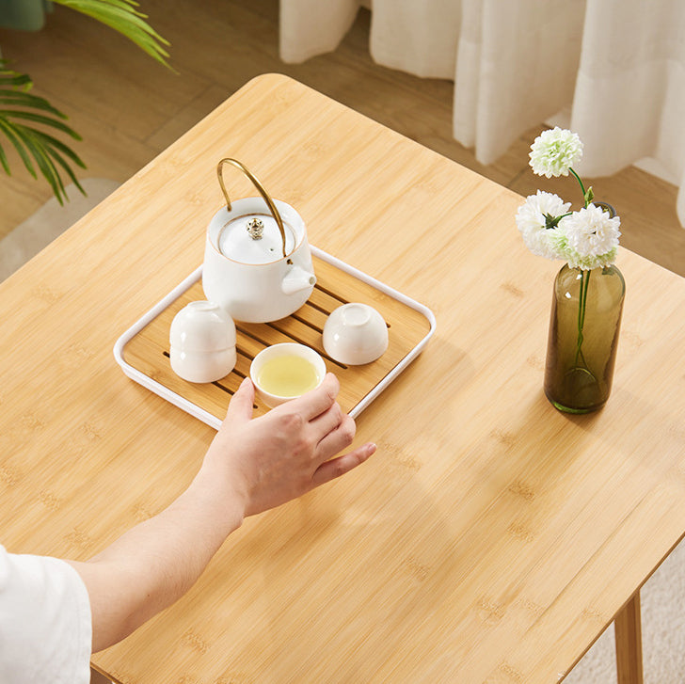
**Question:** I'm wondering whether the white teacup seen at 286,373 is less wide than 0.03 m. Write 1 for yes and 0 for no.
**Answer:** 0

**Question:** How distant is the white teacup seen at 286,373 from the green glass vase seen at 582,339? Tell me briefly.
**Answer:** Best guess: 0.27 m.

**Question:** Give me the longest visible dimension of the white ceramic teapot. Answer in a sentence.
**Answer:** It's about 0.15 m long.

